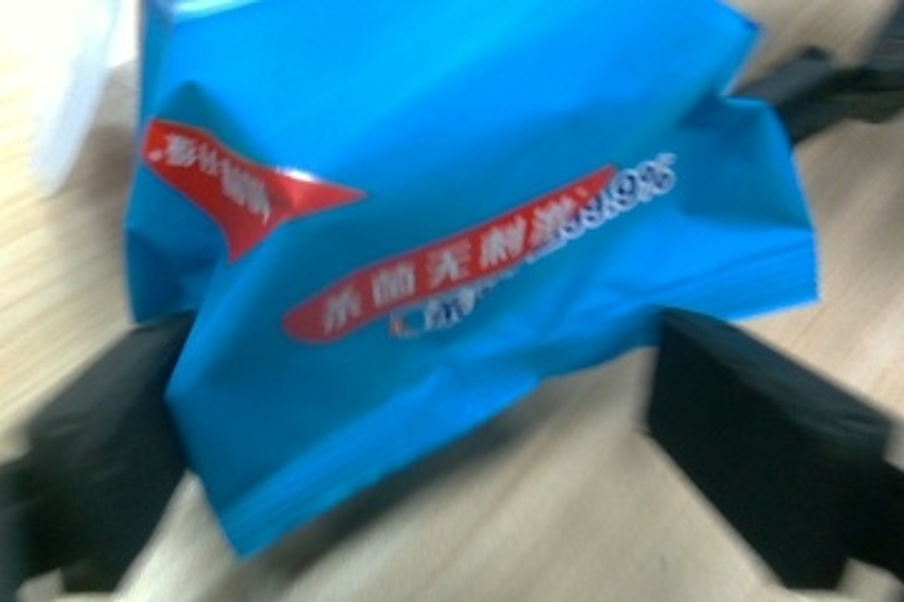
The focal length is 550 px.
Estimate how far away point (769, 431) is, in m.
0.07
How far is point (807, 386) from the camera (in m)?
0.07
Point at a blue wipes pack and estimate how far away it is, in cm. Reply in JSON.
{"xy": [452, 180], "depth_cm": 6.7}
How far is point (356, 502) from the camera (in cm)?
11.4
